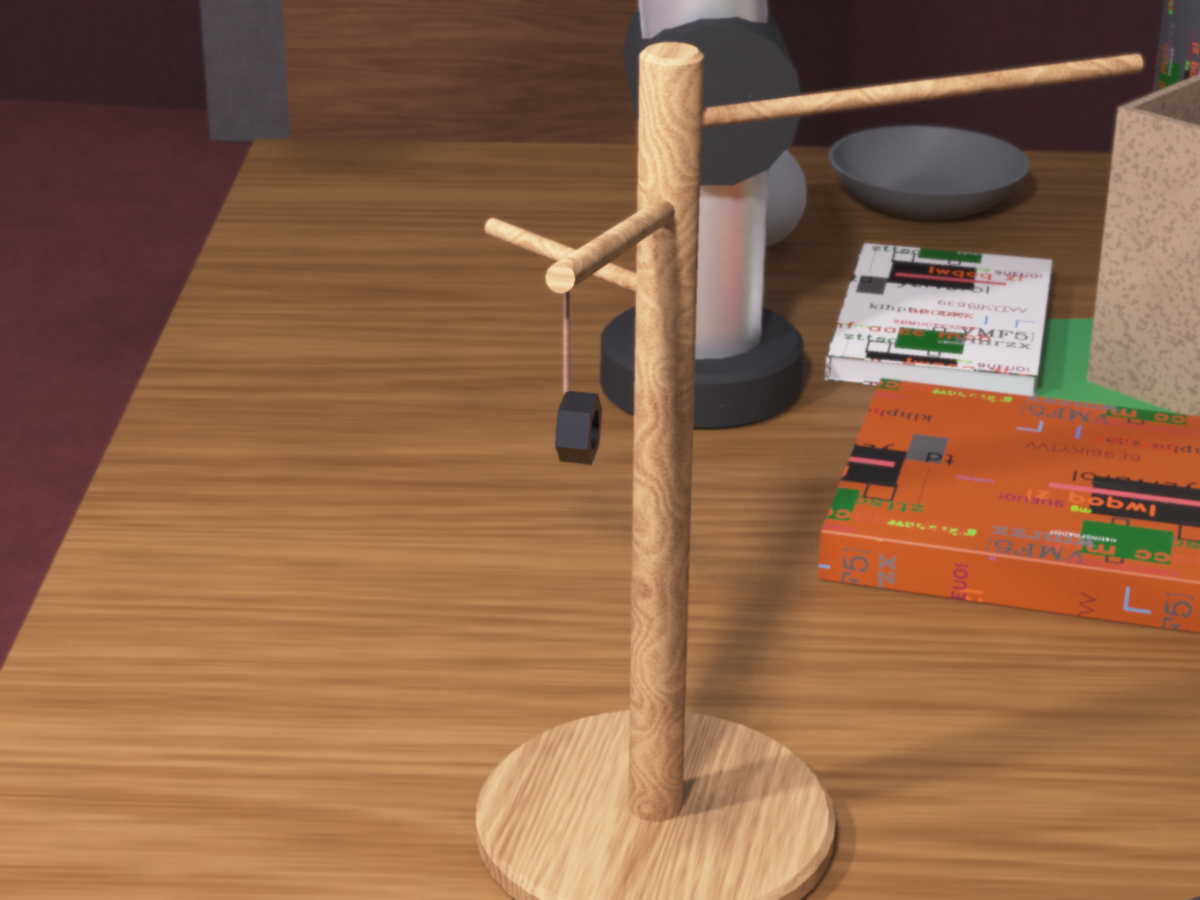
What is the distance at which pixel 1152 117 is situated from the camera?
128.8cm

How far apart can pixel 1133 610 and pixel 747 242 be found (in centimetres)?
31.3

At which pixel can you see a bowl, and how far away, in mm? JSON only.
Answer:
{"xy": [928, 170], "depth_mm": 1676}

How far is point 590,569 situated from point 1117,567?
26.2 cm

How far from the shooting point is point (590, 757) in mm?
1006

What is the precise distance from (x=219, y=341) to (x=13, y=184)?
232.6cm

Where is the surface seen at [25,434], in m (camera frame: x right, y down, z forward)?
(-0.707, -0.019, 2.853)

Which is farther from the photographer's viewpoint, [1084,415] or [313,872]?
[1084,415]

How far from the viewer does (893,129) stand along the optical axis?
1.682 m

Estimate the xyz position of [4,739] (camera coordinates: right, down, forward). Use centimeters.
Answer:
(-26.7, 13.0, 104.0)

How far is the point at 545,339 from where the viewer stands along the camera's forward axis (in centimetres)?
142.9

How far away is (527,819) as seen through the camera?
96.6 centimetres

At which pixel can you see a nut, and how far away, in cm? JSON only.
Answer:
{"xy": [578, 427], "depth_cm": 70.4}

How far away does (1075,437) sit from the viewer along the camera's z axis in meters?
1.250

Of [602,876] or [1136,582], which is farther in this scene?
[1136,582]

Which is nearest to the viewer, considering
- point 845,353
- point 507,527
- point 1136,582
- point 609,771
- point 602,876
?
point 602,876

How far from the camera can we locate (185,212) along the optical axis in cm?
351.9

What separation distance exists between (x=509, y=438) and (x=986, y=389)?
0.284 m

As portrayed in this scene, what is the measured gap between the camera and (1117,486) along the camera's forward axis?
1.200m
